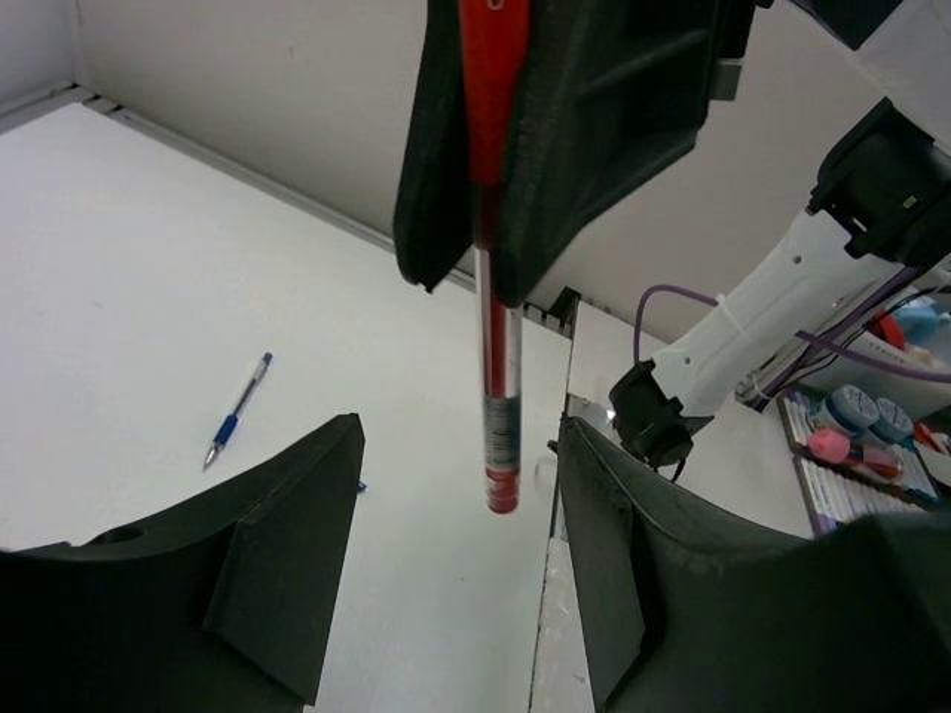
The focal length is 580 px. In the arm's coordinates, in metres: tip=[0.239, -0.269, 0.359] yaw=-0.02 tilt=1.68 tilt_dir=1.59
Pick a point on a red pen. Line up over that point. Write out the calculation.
Red pen: pixel (494, 25)
Spot straight below the gripper: (454, 429)
Offset right in the picture ≈ -0.023 m (measured parallel to the ground, though from here the point appears right of the landing spot)
Offset up in the picture ≈ 0.003 m
Picture right, in the arm's axes = (cos(yaw), sin(yaw)) = (cos(-0.02), sin(-0.02)) = (1.000, -0.020)
Picture up, in the arm's axes = (-sin(yaw), cos(yaw)) = (0.020, 1.000)
Move = offset right × picture right + offset up × picture up = -0.023 × (1.000, -0.020) + 0.003 × (0.020, 1.000) = (-0.023, 0.003) m
Goal = tip + move = (0.239, -0.269) + (-0.023, 0.003) = (0.216, -0.266) m
Distance to move = √((-0.023)² + 0.003²) = 0.023 m
Lined up before the move (within 0.02 m)? 0.023 ≥ 0.02, so no
